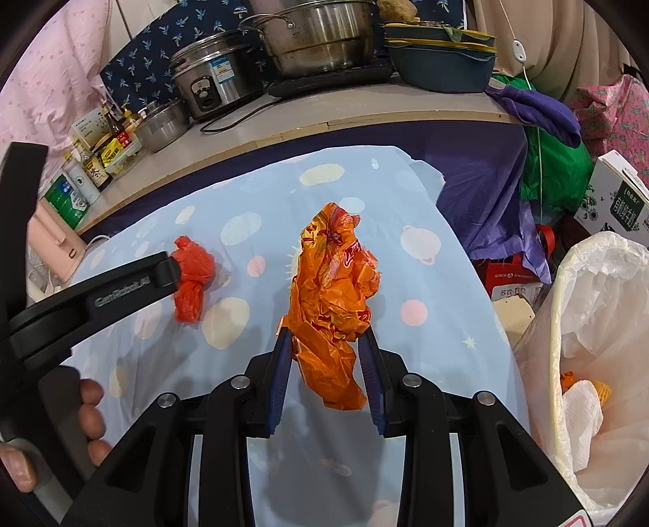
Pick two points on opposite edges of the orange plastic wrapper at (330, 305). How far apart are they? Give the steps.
Actual size ≈ 3.7 cm
Edges: (290, 301), (370, 310)
Size in the image = √((370 - 290)² + (310 - 301)²) = 81 px
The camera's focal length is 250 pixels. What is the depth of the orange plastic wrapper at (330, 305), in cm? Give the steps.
Depth = focal length · actual size / size in the image = 250 · 3.7 / 81 = 11.4 cm
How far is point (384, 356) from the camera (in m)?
0.092
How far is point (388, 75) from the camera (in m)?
0.400
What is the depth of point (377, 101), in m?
0.345
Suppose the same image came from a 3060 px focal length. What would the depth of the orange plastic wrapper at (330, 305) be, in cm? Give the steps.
Depth = focal length · actual size / size in the image = 3060 · 3.7 / 81 = 139.8 cm
